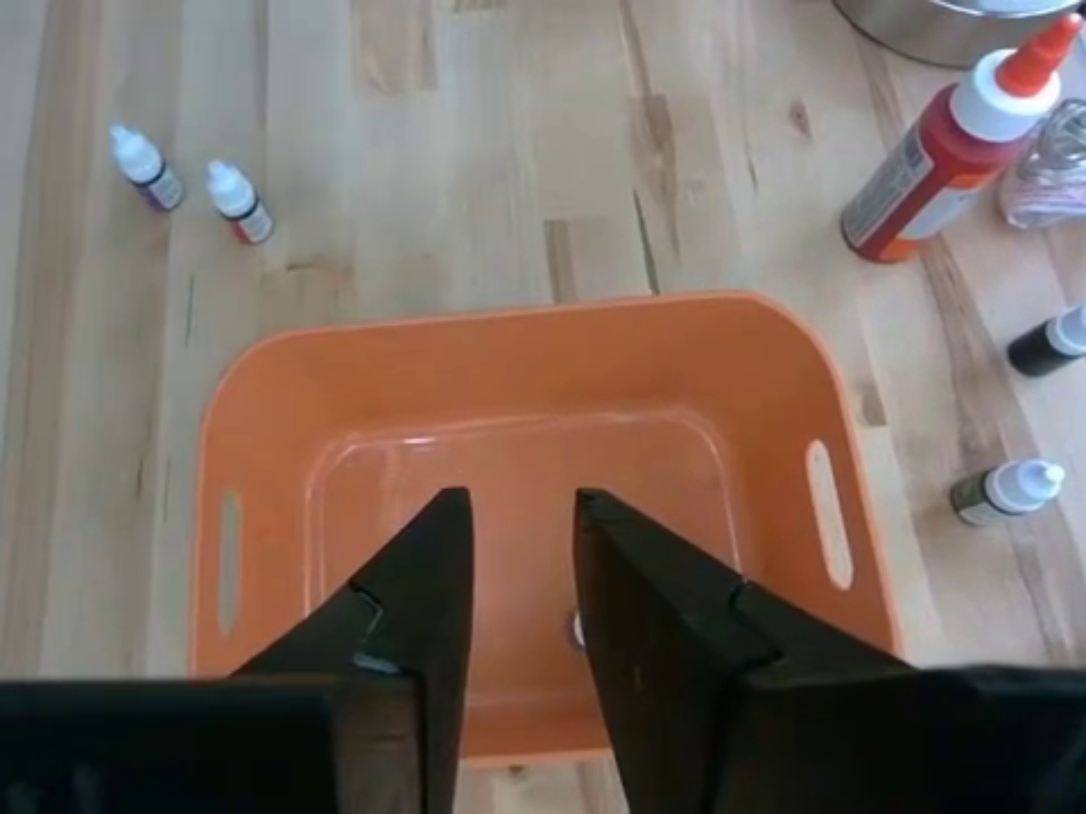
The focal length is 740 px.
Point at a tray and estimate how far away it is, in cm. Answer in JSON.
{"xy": [516, 396], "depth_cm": 29.4}
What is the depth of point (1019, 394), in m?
0.30
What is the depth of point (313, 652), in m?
0.06
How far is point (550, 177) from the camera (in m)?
0.35
